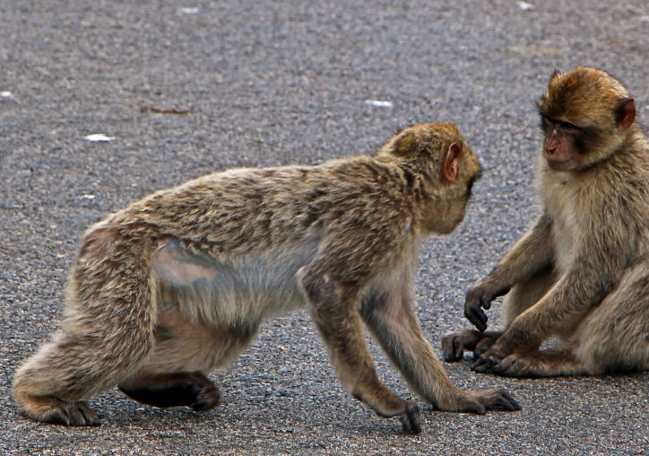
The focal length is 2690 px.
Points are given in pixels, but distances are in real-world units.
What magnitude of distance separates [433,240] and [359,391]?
3.30 metres

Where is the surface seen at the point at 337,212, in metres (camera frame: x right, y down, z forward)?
(0.04, -0.04, 7.65)

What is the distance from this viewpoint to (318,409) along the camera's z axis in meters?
7.84

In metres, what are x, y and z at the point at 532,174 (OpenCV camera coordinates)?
(0.91, -0.23, 11.82)

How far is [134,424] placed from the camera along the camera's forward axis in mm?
7460

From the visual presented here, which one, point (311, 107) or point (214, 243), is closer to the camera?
point (214, 243)

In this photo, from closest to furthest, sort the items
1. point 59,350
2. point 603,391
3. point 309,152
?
point 59,350 < point 603,391 < point 309,152

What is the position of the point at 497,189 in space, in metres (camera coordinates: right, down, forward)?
(0.74, -0.16, 11.53)

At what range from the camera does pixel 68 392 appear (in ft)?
23.6

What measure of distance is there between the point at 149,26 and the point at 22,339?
598 centimetres

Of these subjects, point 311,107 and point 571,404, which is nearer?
point 571,404

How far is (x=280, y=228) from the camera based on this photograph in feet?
25.0

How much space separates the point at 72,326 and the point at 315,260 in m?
0.78

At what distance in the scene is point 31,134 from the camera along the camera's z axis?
38.5ft

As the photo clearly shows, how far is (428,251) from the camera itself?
34.4ft

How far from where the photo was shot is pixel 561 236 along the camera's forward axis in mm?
9004

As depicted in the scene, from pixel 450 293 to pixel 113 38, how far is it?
180 inches

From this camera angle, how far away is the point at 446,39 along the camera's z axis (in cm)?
1436

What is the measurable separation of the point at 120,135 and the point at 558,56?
3.11 meters

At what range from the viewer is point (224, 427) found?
24.5 ft

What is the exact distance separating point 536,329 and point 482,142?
370 cm

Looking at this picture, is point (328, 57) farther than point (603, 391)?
Yes

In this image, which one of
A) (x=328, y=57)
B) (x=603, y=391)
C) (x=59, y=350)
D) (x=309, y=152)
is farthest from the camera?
(x=328, y=57)
